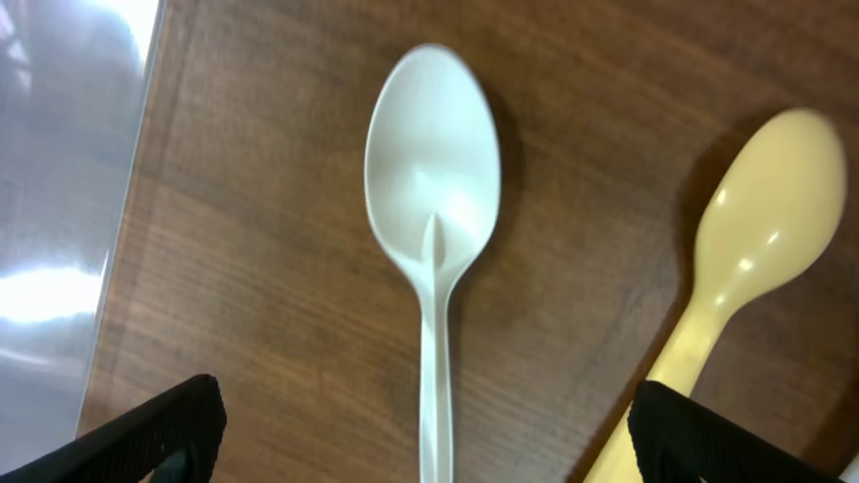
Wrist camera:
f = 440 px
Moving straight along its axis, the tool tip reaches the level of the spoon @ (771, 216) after 3.4 cm.
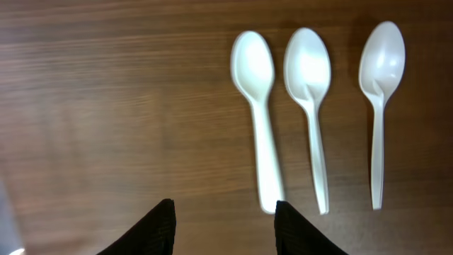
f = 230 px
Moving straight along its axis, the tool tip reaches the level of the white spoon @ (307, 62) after 11.7 cm.
